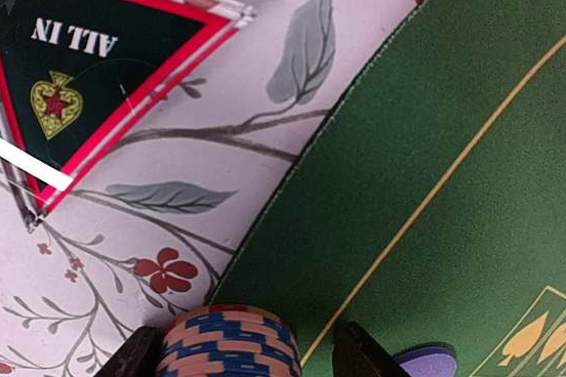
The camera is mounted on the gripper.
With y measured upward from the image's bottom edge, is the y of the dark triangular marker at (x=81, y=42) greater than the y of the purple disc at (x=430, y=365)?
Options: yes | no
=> yes
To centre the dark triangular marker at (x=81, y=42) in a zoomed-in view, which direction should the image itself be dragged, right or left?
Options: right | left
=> right
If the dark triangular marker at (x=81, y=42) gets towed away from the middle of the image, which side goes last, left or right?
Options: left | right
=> right
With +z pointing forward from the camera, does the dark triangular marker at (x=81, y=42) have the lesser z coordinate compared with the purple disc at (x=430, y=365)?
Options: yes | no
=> yes
